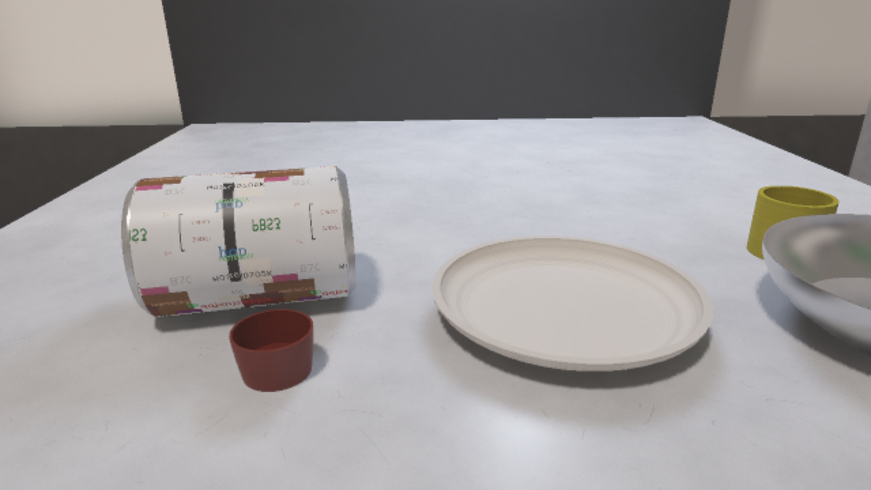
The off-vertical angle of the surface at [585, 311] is 90 deg.
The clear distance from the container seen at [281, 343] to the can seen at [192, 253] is 22 millimeters.
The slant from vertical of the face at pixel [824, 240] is 34 deg.
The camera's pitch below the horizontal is 23 deg.
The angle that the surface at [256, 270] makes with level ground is 86 deg.
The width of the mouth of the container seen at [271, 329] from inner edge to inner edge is 34 millimeters.
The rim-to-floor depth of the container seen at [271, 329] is 17 millimeters.
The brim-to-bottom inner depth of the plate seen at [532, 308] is 13 millimeters.
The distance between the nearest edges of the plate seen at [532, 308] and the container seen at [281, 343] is 62 millimeters.
